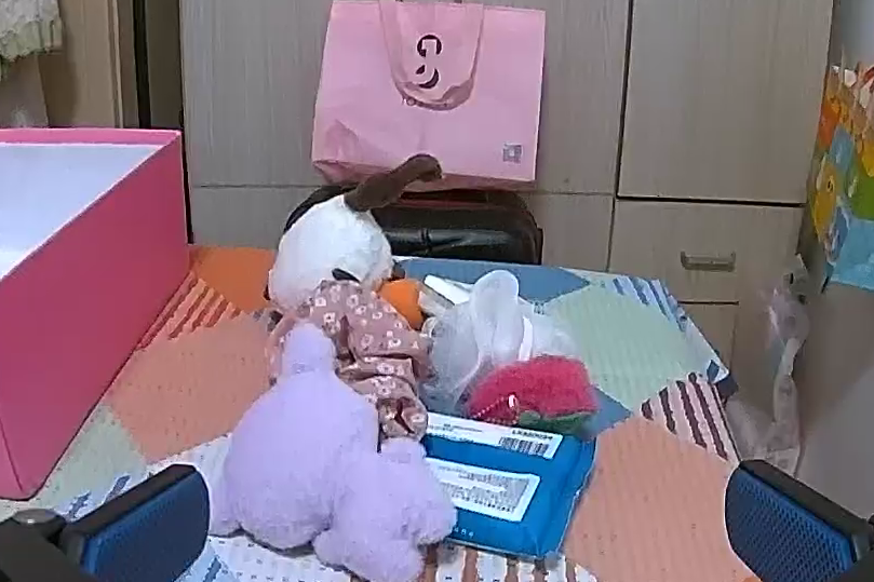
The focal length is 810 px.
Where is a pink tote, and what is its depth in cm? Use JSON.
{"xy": [414, 79], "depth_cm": 109.5}
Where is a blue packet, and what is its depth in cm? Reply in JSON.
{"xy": [516, 484], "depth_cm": 34.4}
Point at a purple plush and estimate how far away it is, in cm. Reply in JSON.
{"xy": [306, 474], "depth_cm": 31.4}
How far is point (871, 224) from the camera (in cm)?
87.0
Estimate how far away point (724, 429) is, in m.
0.44
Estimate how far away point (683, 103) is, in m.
1.23
